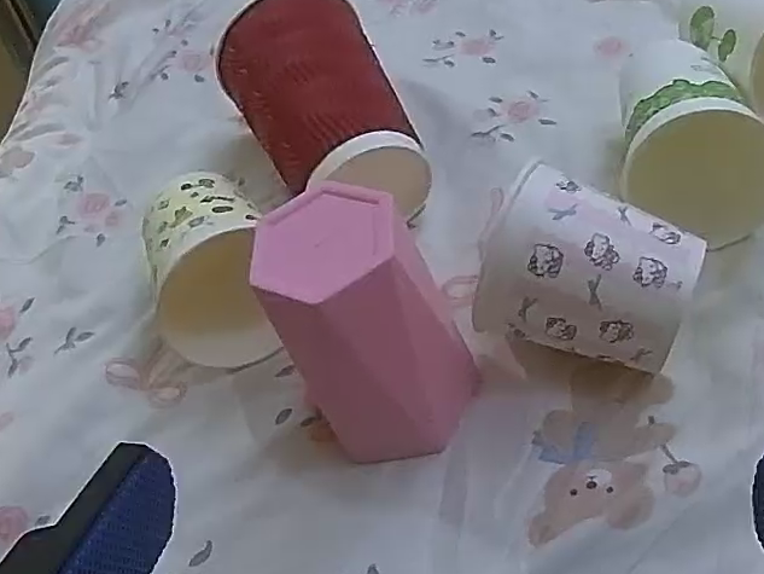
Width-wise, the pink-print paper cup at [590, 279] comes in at 7.4 centimeters.
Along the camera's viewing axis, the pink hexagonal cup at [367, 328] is 22.7 centimeters out.
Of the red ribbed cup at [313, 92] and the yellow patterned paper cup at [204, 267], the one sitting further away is the red ribbed cup.
